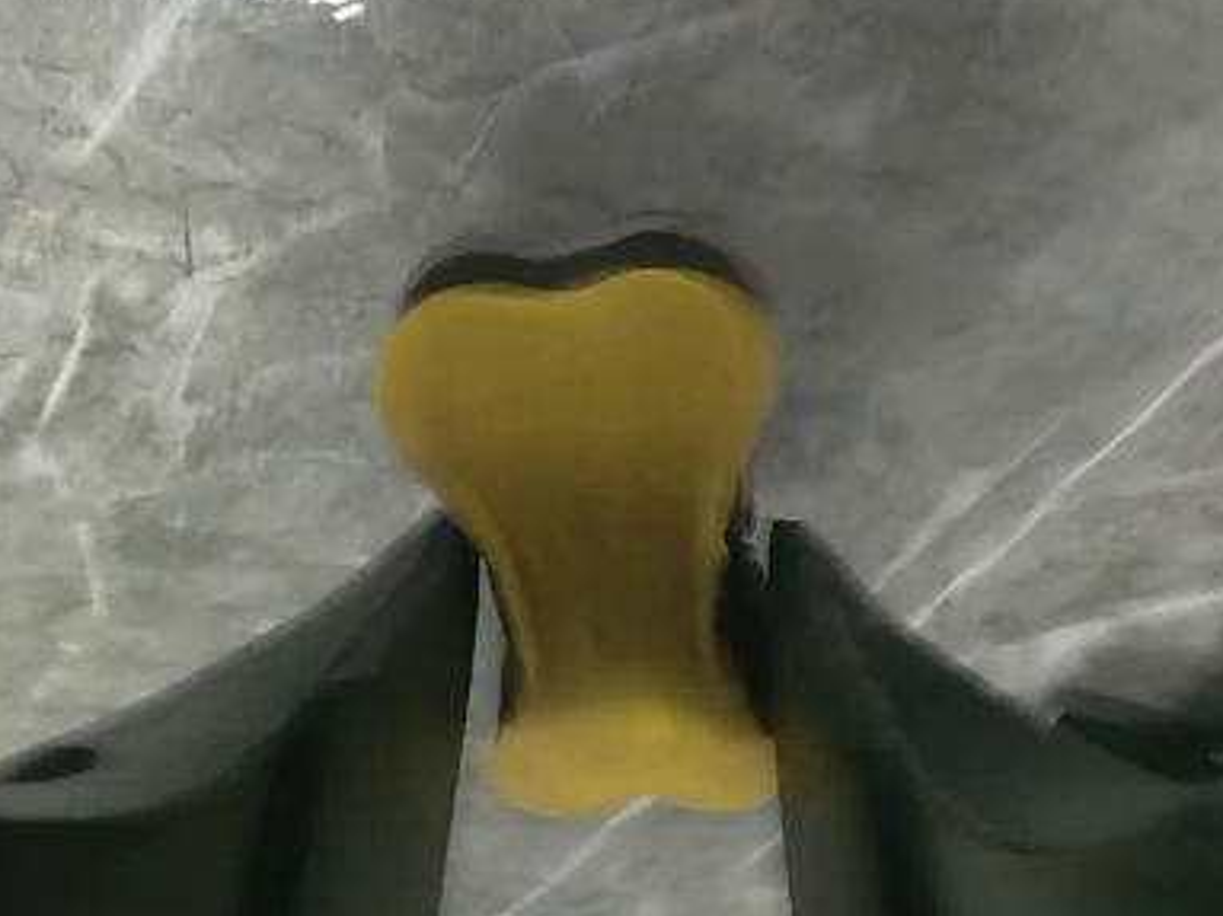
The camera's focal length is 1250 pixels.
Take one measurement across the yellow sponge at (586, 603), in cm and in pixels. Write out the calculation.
Real size ≈ 7.0 cm
Endpoints: (573, 256), (595, 811)
Size in pixels = √((595 − 573)² + (811 − 256)²) = 555 px
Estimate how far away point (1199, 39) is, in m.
0.15
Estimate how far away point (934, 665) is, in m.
0.10
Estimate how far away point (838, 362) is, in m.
0.18
